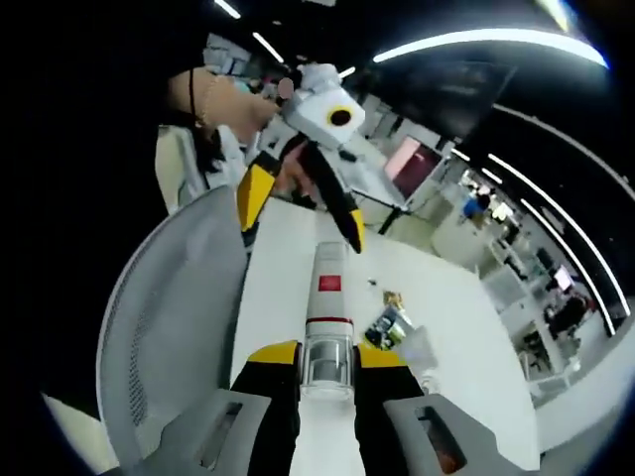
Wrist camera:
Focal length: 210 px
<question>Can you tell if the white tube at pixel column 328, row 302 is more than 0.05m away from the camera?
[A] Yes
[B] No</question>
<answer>A</answer>
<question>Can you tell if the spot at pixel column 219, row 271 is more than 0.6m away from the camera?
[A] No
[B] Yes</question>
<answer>A</answer>
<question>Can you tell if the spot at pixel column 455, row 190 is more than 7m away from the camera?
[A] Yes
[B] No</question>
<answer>B</answer>
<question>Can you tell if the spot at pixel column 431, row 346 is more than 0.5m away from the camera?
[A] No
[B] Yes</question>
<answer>A</answer>
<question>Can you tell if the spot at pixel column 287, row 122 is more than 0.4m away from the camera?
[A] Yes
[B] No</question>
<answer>B</answer>
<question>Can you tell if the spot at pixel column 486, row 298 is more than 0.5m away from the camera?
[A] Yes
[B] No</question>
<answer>A</answer>
